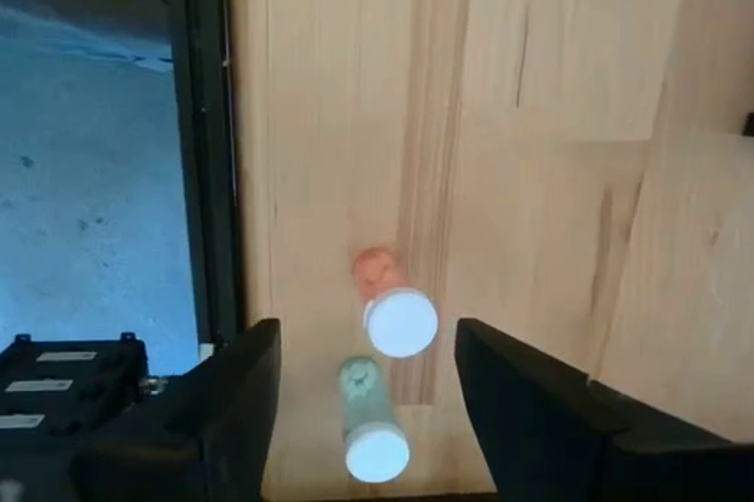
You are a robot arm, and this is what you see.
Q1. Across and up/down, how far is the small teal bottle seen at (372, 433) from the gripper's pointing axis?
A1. Right by 0.5 cm and down by 7.7 cm.

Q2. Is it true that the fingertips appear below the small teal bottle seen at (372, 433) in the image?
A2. No.

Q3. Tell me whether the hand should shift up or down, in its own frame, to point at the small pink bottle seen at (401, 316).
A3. Down.

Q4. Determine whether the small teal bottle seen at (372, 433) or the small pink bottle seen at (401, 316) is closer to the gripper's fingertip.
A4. The small pink bottle.

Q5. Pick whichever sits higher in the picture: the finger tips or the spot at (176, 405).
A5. The finger tips.

